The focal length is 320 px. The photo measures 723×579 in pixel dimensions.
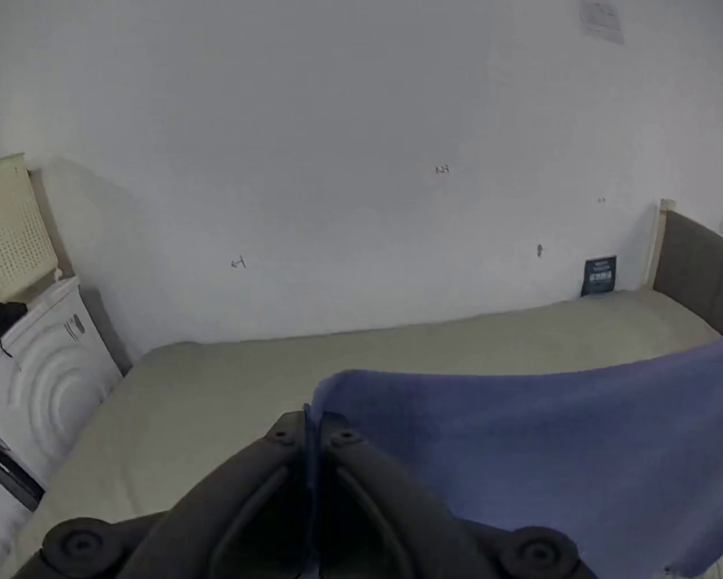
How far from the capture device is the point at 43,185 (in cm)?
75.0

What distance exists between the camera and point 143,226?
87.3 centimetres

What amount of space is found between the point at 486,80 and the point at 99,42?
3.872 ft

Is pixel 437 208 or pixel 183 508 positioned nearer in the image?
pixel 183 508

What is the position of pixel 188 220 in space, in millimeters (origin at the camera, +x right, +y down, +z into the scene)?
(-525, -212, 880)

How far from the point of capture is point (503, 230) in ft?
3.123

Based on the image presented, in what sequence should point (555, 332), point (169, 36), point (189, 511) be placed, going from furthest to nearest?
point (555, 332) → point (169, 36) → point (189, 511)

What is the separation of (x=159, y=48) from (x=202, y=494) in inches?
42.01

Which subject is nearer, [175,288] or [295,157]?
[295,157]

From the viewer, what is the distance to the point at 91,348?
852mm

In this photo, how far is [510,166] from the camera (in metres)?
0.863

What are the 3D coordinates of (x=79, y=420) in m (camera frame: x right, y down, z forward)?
(-0.898, 0.445, 0.719)

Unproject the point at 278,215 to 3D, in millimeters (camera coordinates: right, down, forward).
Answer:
(-236, -215, 893)

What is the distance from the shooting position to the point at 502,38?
0.687 m

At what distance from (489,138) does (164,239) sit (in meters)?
1.040

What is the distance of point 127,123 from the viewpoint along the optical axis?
71.6 cm

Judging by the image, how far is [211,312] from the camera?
40.49 inches

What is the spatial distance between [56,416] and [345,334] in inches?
38.62

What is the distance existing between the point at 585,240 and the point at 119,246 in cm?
163.5

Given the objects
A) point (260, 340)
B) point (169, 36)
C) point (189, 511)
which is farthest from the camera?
point (260, 340)

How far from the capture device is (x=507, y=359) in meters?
0.832

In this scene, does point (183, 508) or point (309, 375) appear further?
point (309, 375)

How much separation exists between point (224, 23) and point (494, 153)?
843mm
